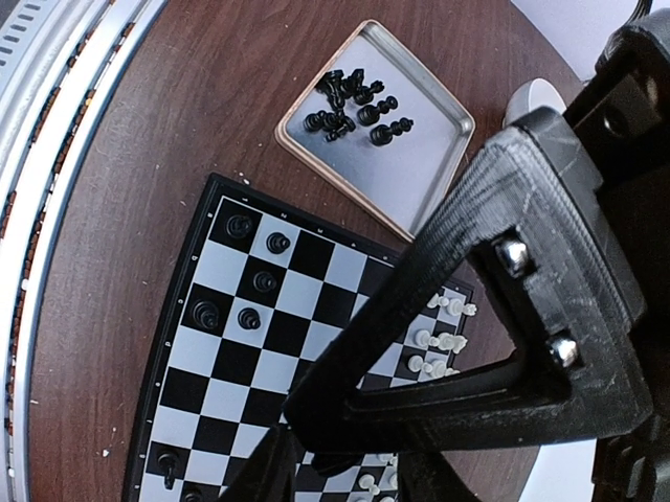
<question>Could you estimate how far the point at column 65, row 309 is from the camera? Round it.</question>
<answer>It's about 20cm away.</answer>
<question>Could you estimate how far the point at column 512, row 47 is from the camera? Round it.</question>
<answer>It's about 44cm away.</answer>
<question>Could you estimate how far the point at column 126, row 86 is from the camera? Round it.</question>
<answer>It's about 22cm away.</answer>
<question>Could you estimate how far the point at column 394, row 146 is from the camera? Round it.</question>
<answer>It's about 33cm away.</answer>
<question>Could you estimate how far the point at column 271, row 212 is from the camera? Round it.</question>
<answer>It's about 26cm away.</answer>
